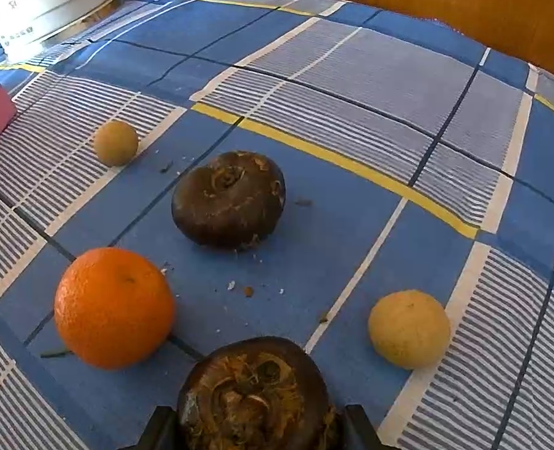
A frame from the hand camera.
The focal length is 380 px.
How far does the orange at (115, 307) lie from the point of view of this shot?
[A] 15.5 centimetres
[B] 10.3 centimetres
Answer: B
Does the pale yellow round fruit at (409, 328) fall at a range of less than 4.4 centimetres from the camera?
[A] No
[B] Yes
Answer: A
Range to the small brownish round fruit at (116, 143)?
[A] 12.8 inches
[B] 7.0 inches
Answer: B
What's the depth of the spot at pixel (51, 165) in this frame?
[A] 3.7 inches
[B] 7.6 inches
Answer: B
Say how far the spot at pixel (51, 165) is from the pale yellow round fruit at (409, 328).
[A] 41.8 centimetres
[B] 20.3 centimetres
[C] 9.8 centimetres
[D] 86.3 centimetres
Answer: B
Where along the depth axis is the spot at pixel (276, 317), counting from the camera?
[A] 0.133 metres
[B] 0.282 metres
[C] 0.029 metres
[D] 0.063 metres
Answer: A
